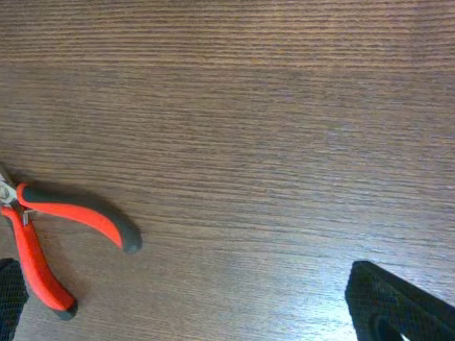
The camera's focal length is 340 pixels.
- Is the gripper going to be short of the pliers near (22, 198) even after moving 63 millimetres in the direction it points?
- Yes.
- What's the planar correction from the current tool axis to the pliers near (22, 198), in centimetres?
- The gripper should go 9.7 centimetres to the left and 3.9 centimetres down.
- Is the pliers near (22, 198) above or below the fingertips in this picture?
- The pliers near (22, 198) appears above the fingertips in the picture.
